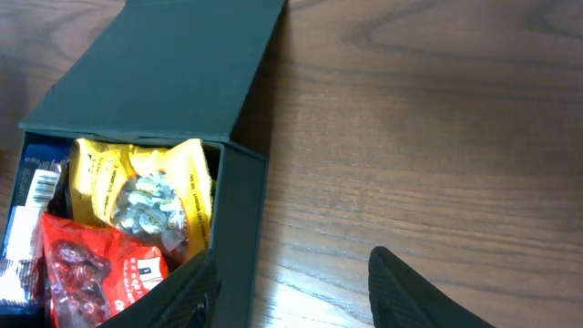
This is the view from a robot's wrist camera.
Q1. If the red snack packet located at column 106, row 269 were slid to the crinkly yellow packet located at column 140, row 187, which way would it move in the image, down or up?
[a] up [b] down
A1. a

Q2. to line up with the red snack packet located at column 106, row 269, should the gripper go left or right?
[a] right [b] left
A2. b

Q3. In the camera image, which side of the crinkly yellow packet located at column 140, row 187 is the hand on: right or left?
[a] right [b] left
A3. a

